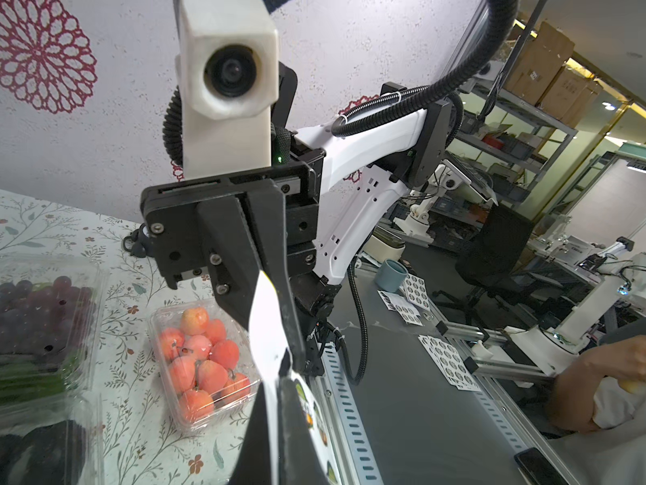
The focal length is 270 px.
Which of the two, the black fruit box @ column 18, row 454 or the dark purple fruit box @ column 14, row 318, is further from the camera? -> The dark purple fruit box.
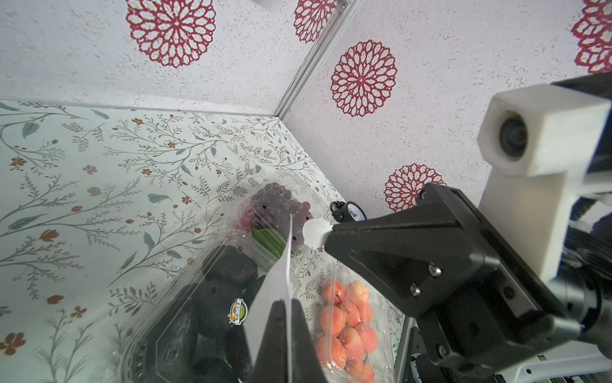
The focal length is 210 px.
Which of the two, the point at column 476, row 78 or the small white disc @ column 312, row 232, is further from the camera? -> The point at column 476, row 78.
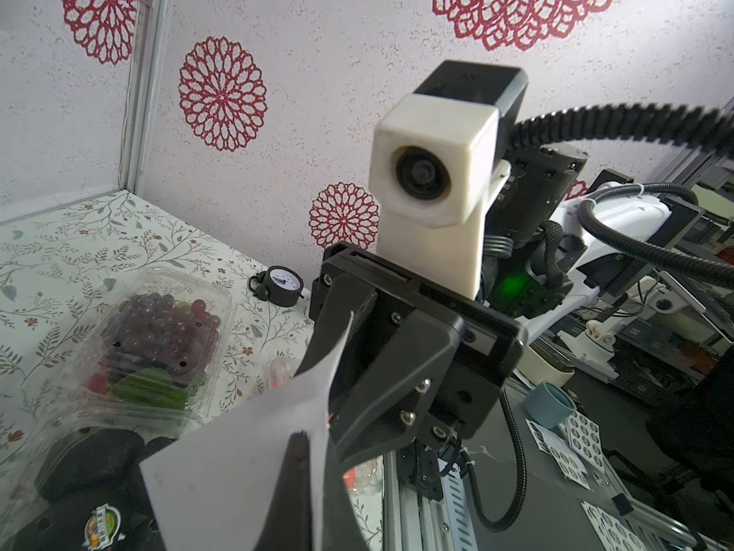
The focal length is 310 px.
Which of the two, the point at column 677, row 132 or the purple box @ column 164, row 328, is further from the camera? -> The purple box @ column 164, row 328.
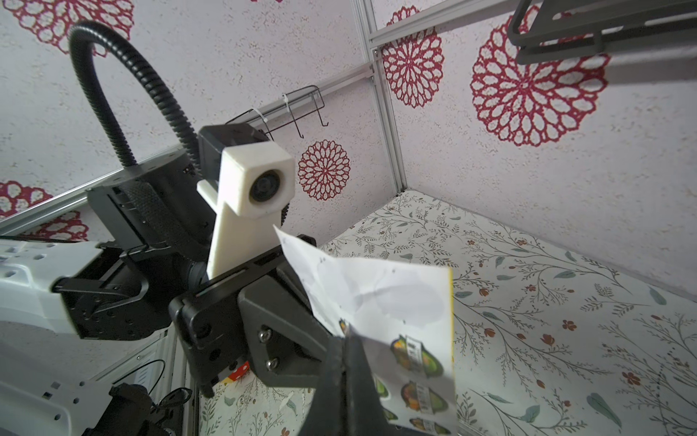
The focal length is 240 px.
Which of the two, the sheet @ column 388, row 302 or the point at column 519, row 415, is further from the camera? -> The point at column 519, row 415.
